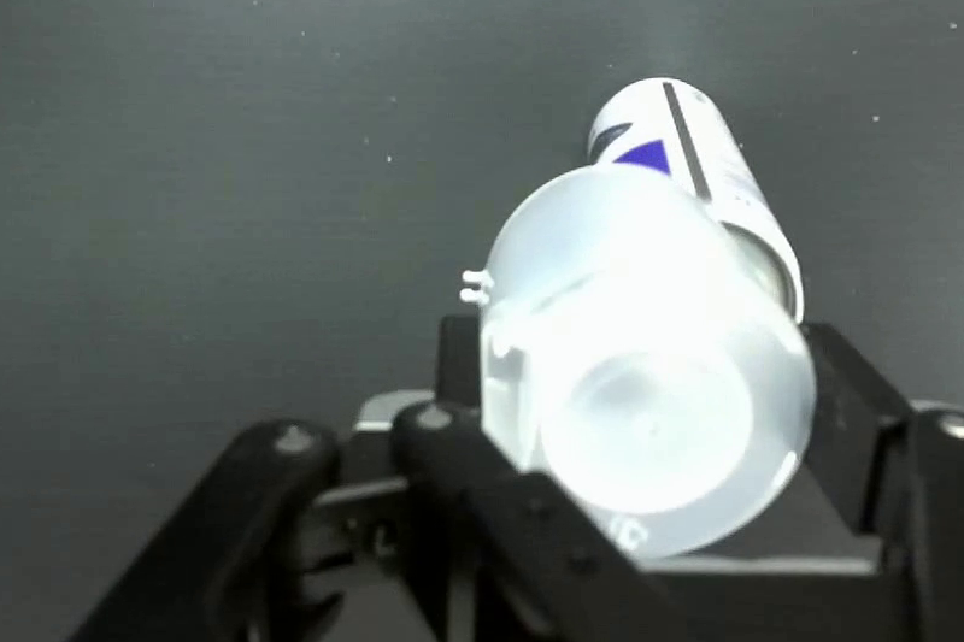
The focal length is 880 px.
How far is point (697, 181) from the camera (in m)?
0.253
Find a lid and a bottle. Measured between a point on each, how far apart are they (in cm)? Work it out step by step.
Lid: at (654, 364), depth: about 14.7 cm
Bottle: at (695, 148), depth: about 28.4 cm
Difference across the image: about 6.8 cm
Depth difference = 28.4 - 14.7 = 13.7 cm
Distance = sqrt(difference across the image^2 + depth difference^2) = sqrt(6.8^2 + 13.7^2) = 15.3 cm
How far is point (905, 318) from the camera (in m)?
0.416
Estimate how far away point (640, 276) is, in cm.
14.9
